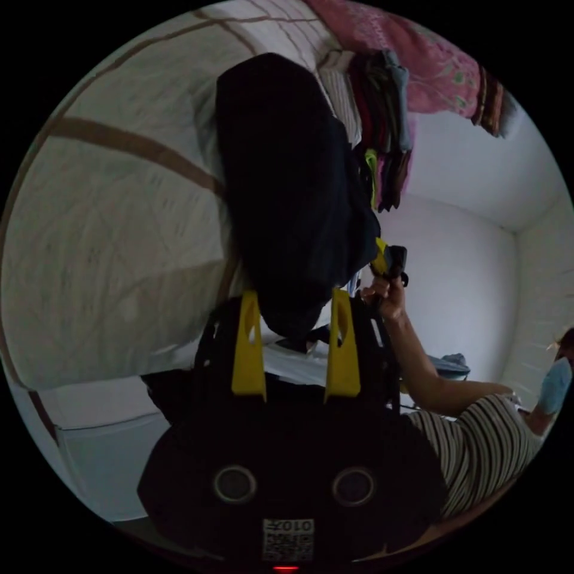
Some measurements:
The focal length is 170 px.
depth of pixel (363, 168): 507 mm
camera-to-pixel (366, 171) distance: 520 mm
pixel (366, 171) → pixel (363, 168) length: 23 mm
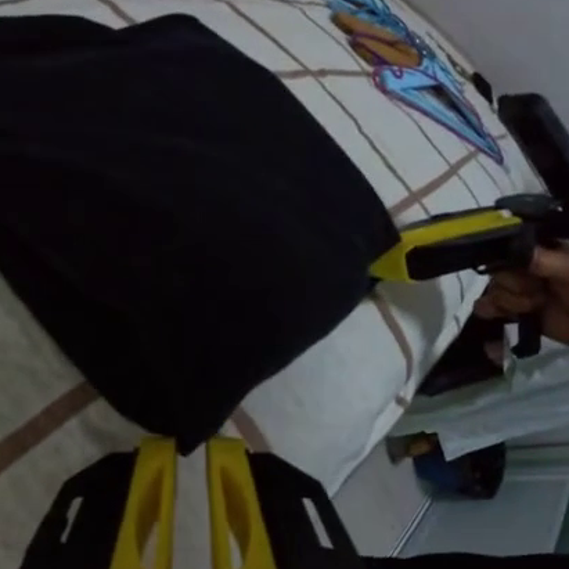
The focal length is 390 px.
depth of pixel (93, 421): 183 mm
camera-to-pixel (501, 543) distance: 1099 mm
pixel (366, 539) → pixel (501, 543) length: 512 mm
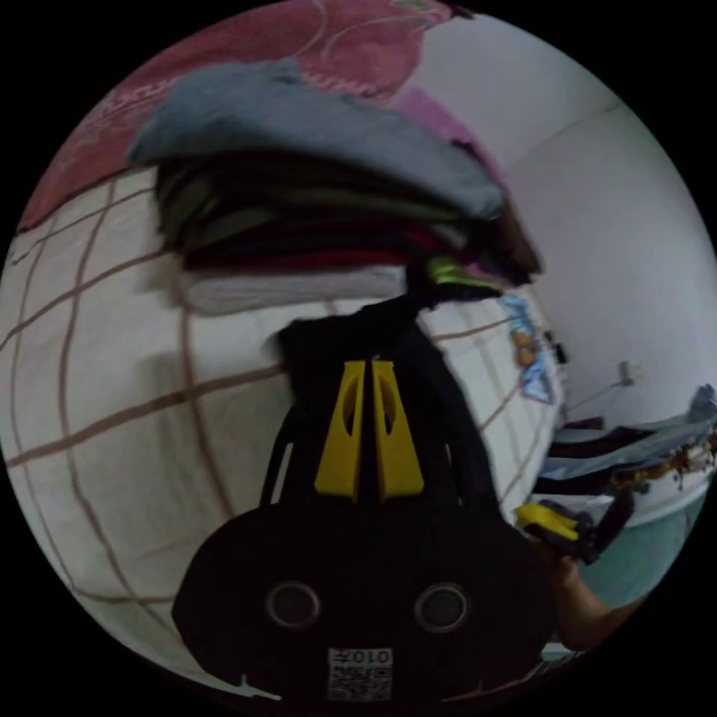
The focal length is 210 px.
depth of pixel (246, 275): 202 mm
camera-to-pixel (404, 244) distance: 251 mm
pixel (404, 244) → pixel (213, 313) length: 264 mm
